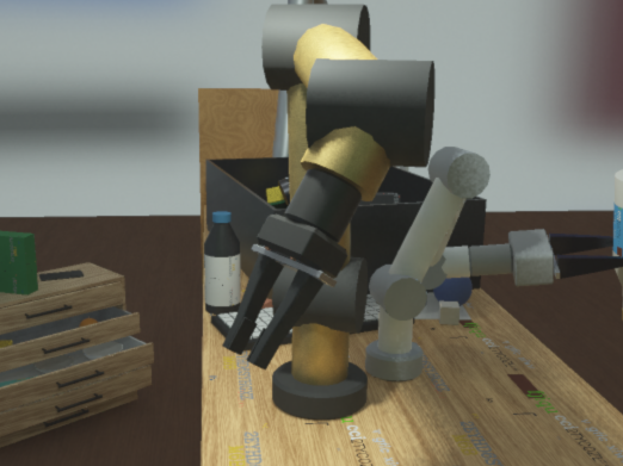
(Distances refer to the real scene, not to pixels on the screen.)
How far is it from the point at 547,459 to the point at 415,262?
0.295m

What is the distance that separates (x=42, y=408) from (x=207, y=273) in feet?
4.877

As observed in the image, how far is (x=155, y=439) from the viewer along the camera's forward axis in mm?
2611

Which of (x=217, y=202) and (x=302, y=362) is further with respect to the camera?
(x=217, y=202)

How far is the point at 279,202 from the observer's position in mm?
1724

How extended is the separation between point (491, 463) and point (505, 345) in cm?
35.9

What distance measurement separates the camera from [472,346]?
3.809 ft

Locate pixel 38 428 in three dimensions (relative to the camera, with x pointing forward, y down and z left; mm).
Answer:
(2598, 663, 924)

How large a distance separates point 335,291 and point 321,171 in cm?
27.3

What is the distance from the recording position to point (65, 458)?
248.0cm

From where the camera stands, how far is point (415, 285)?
39.63 inches

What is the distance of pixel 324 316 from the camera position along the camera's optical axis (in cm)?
90.3

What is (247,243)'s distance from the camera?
1.472 m

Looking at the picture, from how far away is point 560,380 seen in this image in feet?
3.427

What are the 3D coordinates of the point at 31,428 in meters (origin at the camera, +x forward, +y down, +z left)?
(2.579, 0.658, 0.941)

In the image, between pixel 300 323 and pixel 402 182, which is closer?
pixel 300 323
